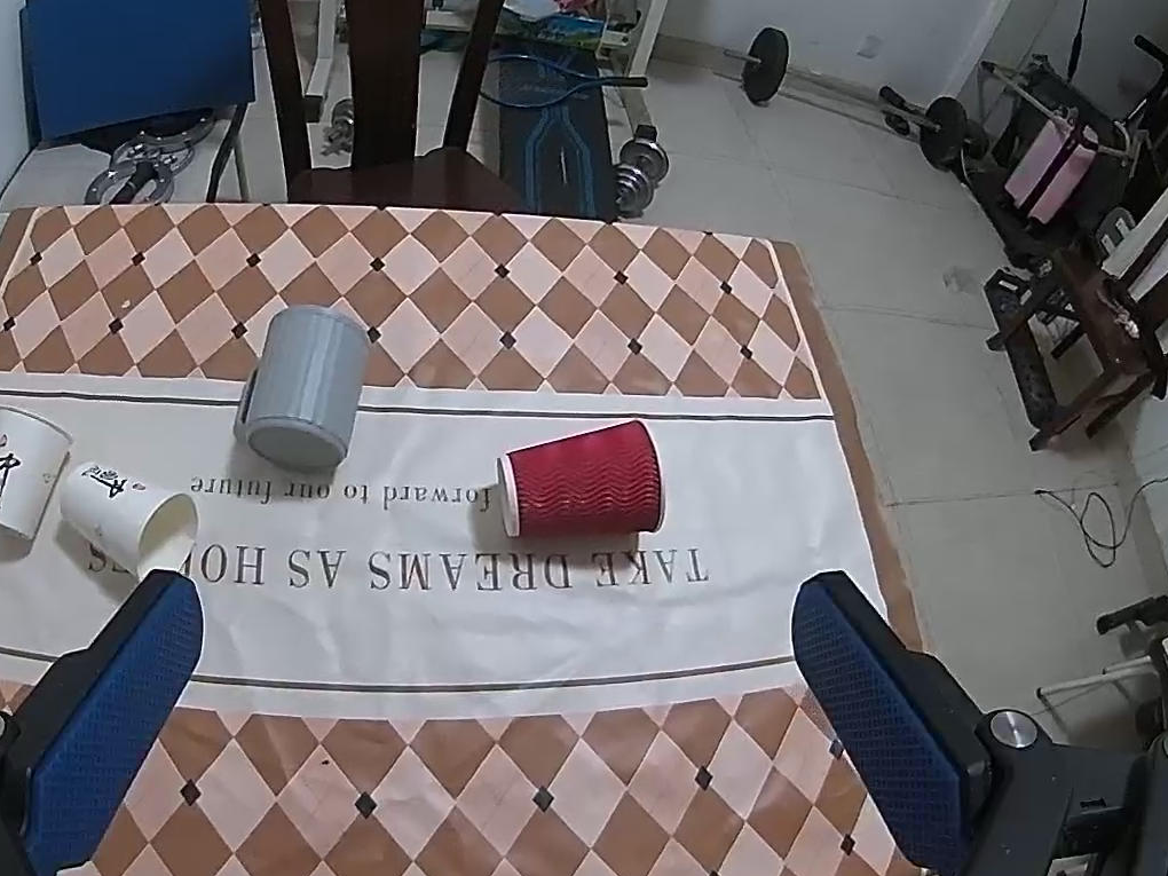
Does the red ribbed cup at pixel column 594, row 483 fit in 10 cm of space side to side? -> Yes.
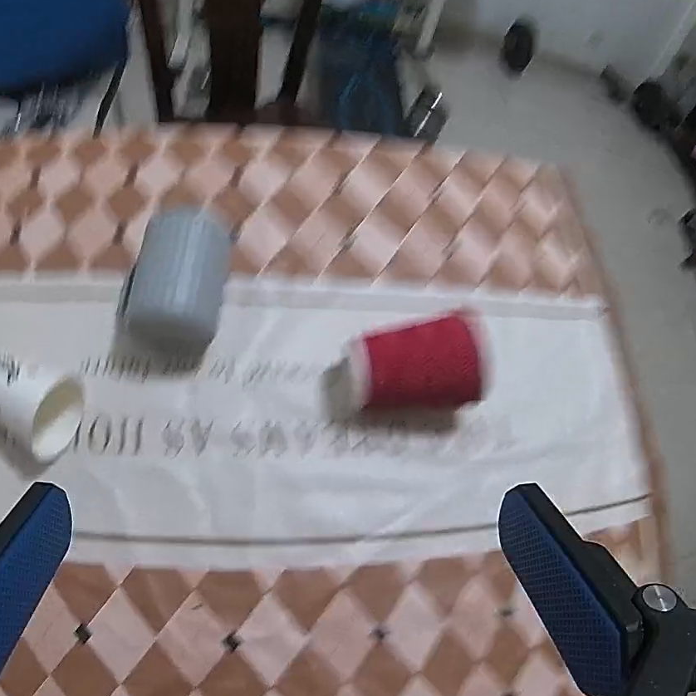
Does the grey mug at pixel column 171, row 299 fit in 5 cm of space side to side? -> No.
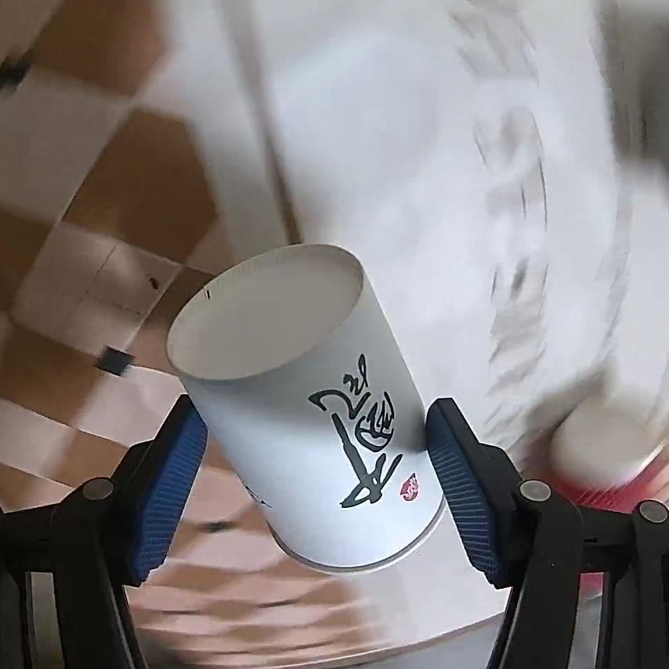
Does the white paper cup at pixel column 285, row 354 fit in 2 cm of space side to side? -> No.
